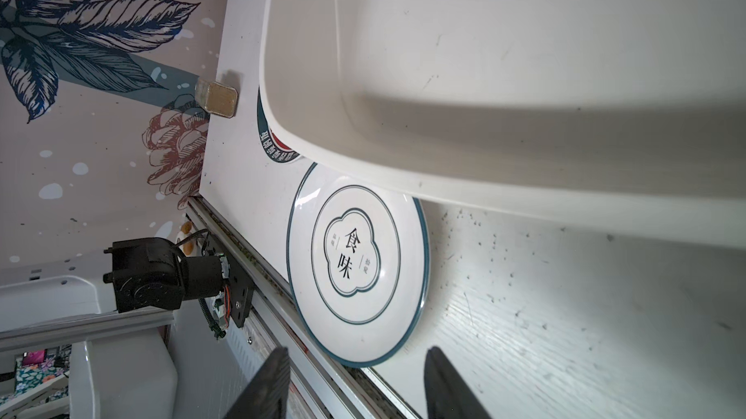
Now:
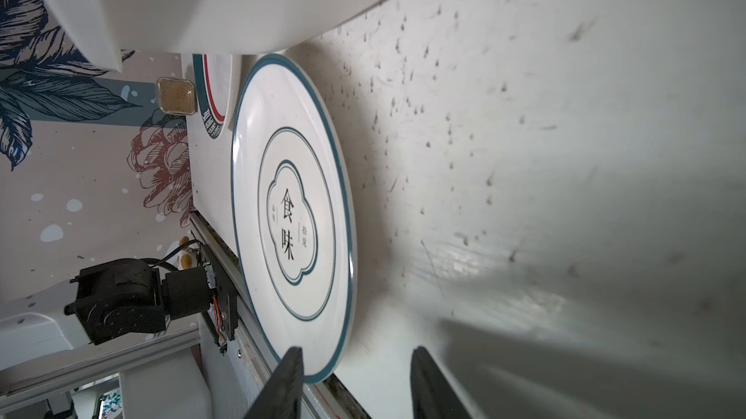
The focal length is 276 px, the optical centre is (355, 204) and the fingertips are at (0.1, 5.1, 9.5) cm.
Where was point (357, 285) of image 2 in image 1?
[423, 312]
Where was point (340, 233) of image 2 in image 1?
[407, 276]
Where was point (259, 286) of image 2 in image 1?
[304, 290]
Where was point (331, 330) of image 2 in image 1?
[384, 335]
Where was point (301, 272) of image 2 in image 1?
[355, 289]
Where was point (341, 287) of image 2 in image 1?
[406, 310]
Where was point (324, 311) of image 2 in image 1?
[376, 321]
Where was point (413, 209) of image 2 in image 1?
[462, 274]
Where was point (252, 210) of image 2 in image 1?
[307, 230]
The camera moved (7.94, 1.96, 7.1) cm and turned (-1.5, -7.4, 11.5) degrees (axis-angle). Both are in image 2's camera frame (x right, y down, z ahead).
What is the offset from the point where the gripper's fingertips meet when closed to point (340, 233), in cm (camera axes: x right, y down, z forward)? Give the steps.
Match in image 1: (407, 276)
Lens distortion: small
Corrected for the turn = (407, 276) rotated by (1.5, 7.4, -11.5) degrees = (458, 255)
Disparity in x = 458 − 340 = 118 px
Pixels from centre = 458 − 355 = 103 px
Depth = (focal length × move right − pixels from centre × move ahead) / disparity = (276 × 7.94 − 103 × 7.1) / 118 = (2191.44 − 731.3) / 118 = 1460.14 / 118 = 12.4 cm
Right of the camera = (x − centre x) × depth / focal length = (340 − 355) × 12.4 / 276 = -0.7 cm
Down from the camera = (y − centre y) × depth / focal length = (233 − 204) × 12.4 / 276 = 1.3 cm
From the fingertips = (right, down, depth) − fingertips = (-0.7, 1.3, 12.4) − (0.1, 5.1, 9.5) = (-0.8, -3.8, 2.9) cm
Between the fingers? no
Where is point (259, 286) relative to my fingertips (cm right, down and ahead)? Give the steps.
Match in image 1: (304, 290)
Lens distortion: small
Corrected for the turn = (304, 290) rotated by (1.5, 7.4, -11.5) degrees = (357, 286)
Disparity in x = 357 − 259 = 98 px
Pixels from centre = 357 − 355 = 2 px
Depth = (focal length × move right − pixels from centre × move ahead) / disparity = (276 × 7.94 − 2 × 7.1) / 98 = (2191.44 − 14.2) / 98 = 2177.24 / 98 = 22.2 cm
Right of the camera ≈ -7.7 cm
Down from the camera ≈ 6.2 cm
From the fingertips = (right, down, depth) − fingertips = (-7.7, 6.2, 22.2) − (0.1, 5.1, 9.5) = (-7.8, 1.1, 12.7) cm
Between the fingers? no
